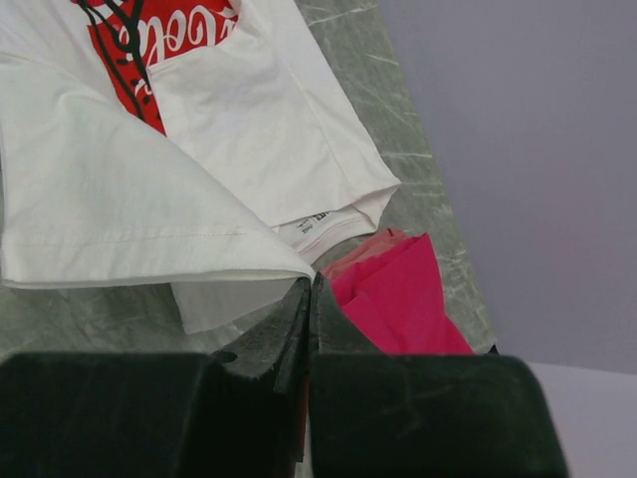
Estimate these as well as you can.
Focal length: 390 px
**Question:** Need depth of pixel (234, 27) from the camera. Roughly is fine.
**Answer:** Roughly 0.43 meters

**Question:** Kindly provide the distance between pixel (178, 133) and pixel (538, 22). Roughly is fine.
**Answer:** Roughly 0.43 meters

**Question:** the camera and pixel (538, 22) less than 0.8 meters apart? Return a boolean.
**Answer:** True

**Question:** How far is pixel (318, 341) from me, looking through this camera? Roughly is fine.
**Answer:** Roughly 0.09 meters

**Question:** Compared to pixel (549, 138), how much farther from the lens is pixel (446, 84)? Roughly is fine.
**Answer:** Roughly 0.07 meters

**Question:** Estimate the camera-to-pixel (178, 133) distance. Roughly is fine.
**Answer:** Roughly 0.38 meters

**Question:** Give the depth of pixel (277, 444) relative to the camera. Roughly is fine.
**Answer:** Roughly 0.06 meters

